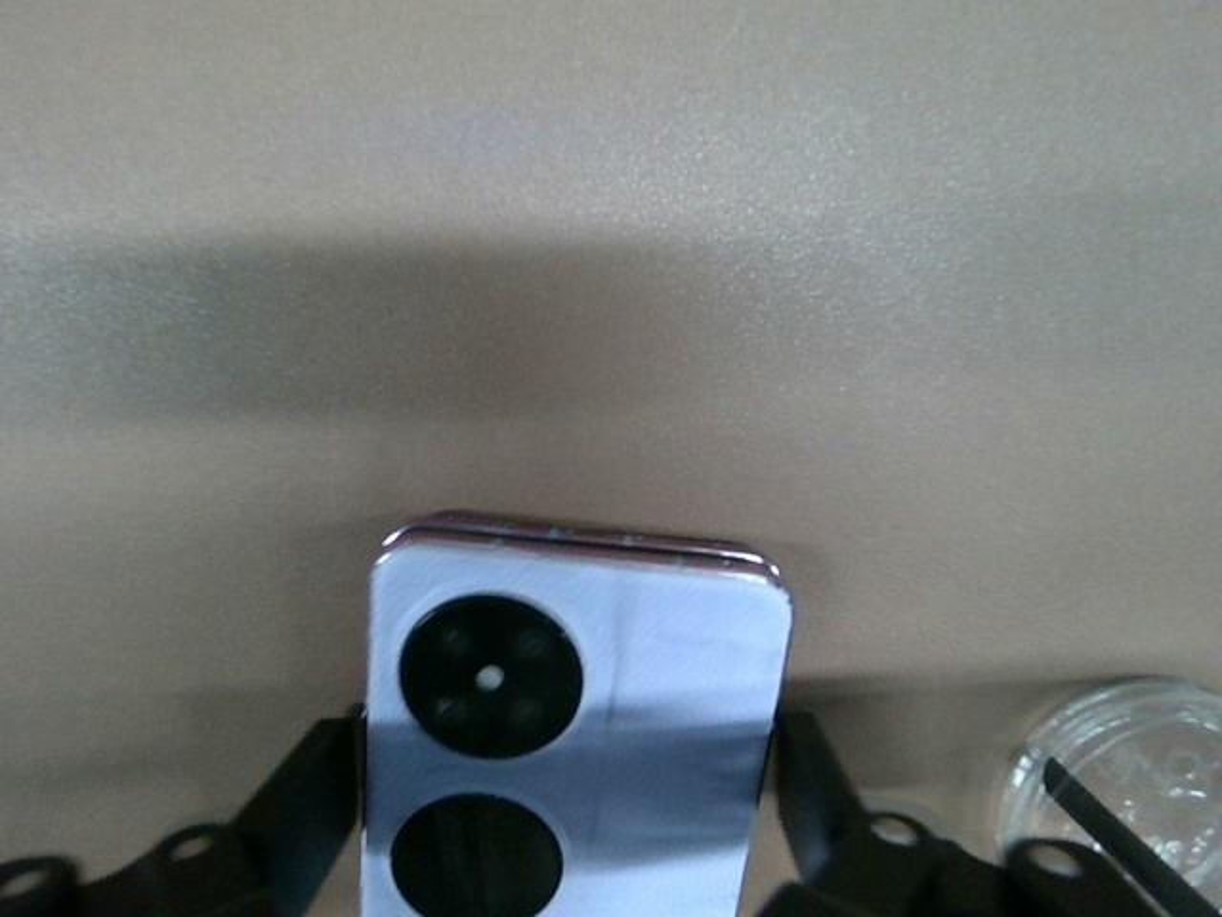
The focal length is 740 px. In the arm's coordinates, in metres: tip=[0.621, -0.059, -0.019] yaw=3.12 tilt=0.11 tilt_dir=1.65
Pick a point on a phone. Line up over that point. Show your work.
Phone: pixel (575, 682)
Going straight down, the gripper lands at: (567, 730)
Error right in the picture ≈ 0.003 m
Error up in the picture ≈ 0.026 m
Picture right, in the arm's axes = (cos(yaw), sin(yaw)) = (cos(3.12), sin(3.12)) = (-1.000, 0.022)
Picture up, in the arm's axes = (-sin(yaw), cos(yaw)) = (-0.022, -1.000)
Move = error right × picture right + error up × picture up = 0.003 × (-1.000, 0.022) + 0.026 × (-0.022, -1.000) = (-0.004, -0.026) m
New position = tip + move = (0.621, -0.059) + (-0.004, -0.026) = (0.617, -0.085) m
Distance to move = √((-0.004)² + (-0.026)²) = 0.026 m
Lined up before the move (within 0.02 m)? 0.026 ≥ 0.02, so no
